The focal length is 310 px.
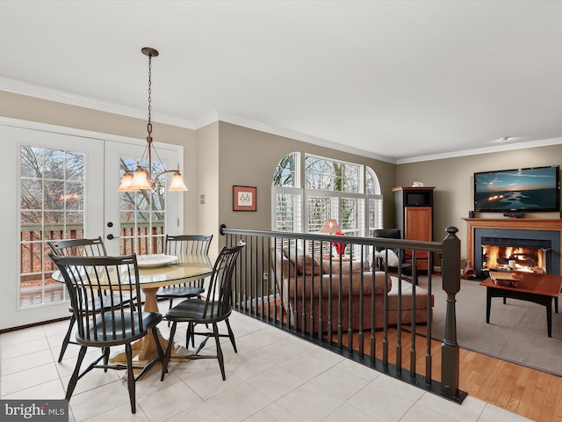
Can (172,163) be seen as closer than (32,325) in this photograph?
No

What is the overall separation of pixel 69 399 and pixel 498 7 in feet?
11.8

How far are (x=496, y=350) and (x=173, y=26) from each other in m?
3.81

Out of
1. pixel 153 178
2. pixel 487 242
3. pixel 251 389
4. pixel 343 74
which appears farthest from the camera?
pixel 487 242

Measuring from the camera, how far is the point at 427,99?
3568mm

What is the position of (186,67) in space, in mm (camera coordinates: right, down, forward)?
(-847, -1288, 2789)

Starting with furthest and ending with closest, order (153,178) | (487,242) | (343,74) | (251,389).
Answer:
(487,242) → (153,178) → (343,74) → (251,389)

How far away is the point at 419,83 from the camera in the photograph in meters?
3.14

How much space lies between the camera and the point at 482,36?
229 cm

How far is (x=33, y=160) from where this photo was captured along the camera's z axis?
3191mm

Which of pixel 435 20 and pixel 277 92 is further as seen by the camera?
pixel 277 92

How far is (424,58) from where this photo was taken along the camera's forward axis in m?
2.62

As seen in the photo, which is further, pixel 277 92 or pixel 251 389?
pixel 277 92

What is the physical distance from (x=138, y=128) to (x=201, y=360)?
2.87 meters

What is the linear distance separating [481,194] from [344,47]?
17.0ft

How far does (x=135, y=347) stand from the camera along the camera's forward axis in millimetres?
2484

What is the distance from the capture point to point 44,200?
3.26m

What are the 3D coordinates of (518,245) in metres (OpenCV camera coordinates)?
(4.32, 0.63, 5.65)

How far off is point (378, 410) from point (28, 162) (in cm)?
379

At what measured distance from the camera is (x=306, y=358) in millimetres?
2471

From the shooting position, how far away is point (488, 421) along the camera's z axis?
1.73 m

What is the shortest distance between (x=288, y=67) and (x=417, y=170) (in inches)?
209

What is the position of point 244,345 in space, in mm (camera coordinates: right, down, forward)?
(-317, 1164, 2703)
